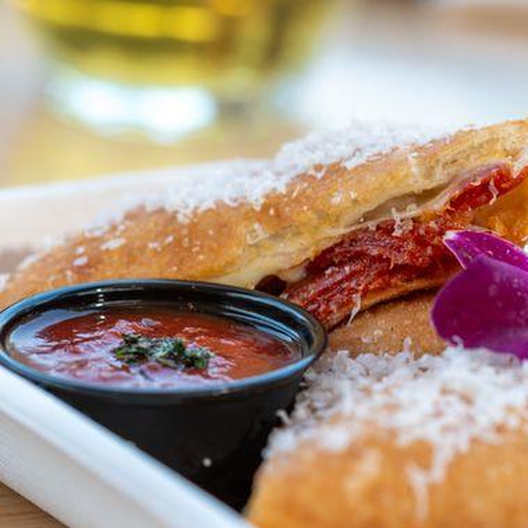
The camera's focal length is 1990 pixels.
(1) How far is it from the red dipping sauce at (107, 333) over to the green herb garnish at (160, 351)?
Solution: 18mm
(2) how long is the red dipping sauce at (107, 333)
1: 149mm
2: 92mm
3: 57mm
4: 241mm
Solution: 3: 57mm
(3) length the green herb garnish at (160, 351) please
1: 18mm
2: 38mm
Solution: 1: 18mm
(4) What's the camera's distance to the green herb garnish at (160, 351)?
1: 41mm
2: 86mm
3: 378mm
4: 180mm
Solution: 3: 378mm
